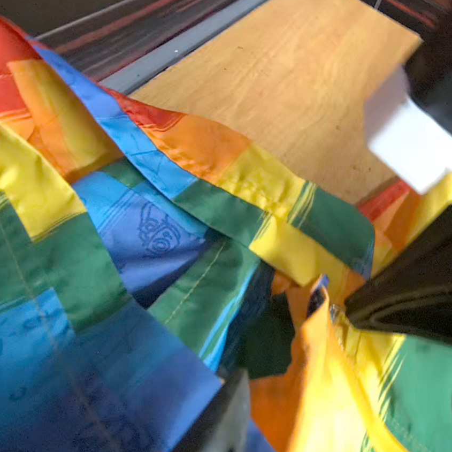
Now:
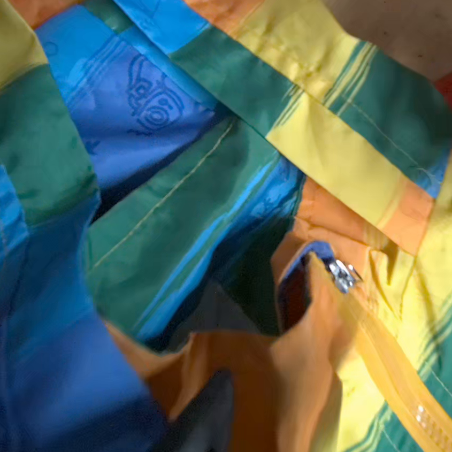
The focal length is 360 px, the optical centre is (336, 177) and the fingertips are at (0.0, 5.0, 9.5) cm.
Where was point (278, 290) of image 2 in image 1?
[296, 327]
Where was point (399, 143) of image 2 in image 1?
[340, 244]
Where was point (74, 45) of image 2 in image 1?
[97, 198]
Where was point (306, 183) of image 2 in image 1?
[279, 277]
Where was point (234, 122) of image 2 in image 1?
[226, 241]
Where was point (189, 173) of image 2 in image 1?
[202, 275]
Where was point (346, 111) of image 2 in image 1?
[303, 225]
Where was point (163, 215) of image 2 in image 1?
[190, 304]
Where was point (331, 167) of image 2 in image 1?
[296, 264]
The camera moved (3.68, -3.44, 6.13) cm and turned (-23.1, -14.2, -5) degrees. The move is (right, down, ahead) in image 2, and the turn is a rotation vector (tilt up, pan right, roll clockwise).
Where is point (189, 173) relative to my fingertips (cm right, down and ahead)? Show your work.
Same point in image 1: (202, 275)
Lens distortion: small
Without the rotation = (202, 275) rotated by (23.1, 14.2, 5) degrees = (298, 118)
Shift in x = 298 - 189 = 109 px
Pixels from centre = 298 - 336 = -38 px
Depth = (focal length * move right - pixels from centre * move ahead) / shift = (360 * 3.68 - (-38) * 6.13) / 109 = (1324.8 - (-232.94)) / 109 = 1557.74 / 109 = 14.3 cm
Right of the camera = (x - centre x) * depth / focal length = (189 - 336) * 14.3 / 360 = -5.8 cm
Down from the camera = (y - centre y) * depth / focal length = (173 - 177) * 14.3 / 360 = -0.2 cm
From the fingertips = (right, down, depth) - fingertips = (-5.8, -0.2, 14.3) - (0.0, 5.0, 9.5) = (-5.8, -5.2, 4.8) cm
If I closed now, would that point be between the fingertips? no
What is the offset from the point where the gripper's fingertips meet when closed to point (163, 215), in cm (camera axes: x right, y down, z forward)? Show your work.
Same point in image 1: (190, 304)
Lens distortion: small
Without the rotation = (190, 304) rotated by (23.1, 14.2, 5) degrees = (288, 142)
Shift in x = 288 - 163 = 125 px
Pixels from centre = 288 - 336 = -48 px
Depth = (focal length * move right - pixels from centre * move ahead) / shift = (360 * 3.68 - (-48) * 6.13) / 125 = (1324.8 - (-294.24)) / 125 = 1619.04 / 125 = 13.0 cm
Right of the camera = (x - centre x) * depth / focal length = (163 - 336) * 13.0 / 360 = -6.2 cm
Down from the camera = (y - centre y) * depth / focal length = (215 - 177) * 13.0 / 360 = 1.4 cm
From the fingertips = (right, down, depth) - fingertips = (-6.2, 1.4, 13.0) - (0.0, 5.0, 9.5) = (-6.2, -3.6, 3.5) cm
If I closed now, would that point be between the fingertips? no
